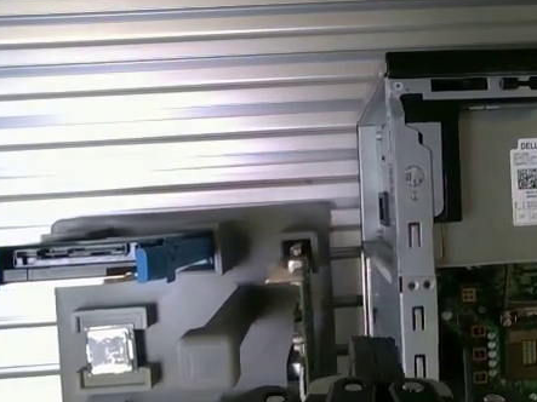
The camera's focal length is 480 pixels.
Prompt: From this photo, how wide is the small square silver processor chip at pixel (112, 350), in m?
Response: 0.036 metres

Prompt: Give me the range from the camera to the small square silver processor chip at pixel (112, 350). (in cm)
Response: 36.2 centimetres

